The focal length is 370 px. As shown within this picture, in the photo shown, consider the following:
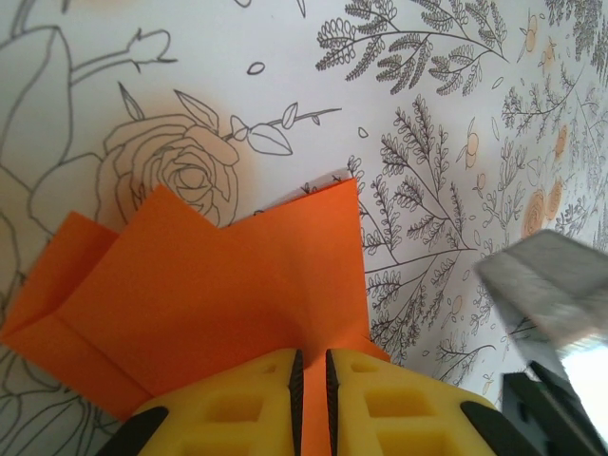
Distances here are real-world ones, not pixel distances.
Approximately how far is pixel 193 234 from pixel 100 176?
18mm

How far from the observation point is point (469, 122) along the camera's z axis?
13.9 cm

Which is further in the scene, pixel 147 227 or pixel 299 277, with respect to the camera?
pixel 299 277

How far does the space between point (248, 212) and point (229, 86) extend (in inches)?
0.98

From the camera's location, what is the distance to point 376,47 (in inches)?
3.77

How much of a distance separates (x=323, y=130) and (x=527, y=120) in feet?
0.473

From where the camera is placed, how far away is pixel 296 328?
91 mm

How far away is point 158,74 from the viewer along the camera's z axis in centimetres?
6.0

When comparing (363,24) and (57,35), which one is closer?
(57,35)

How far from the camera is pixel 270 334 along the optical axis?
0.085 meters

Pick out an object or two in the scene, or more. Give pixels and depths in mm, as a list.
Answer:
- drawn rose [181, 161]: 66 mm

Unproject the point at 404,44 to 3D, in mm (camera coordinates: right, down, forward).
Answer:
(27, -52, 104)

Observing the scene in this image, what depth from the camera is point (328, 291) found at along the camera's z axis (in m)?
0.097

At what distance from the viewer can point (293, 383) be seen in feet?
0.251

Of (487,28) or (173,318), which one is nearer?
(173,318)

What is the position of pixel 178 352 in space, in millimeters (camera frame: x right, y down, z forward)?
(-25, 24, 70)

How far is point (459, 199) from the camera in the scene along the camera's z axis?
0.146m

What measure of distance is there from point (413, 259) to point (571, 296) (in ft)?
0.187
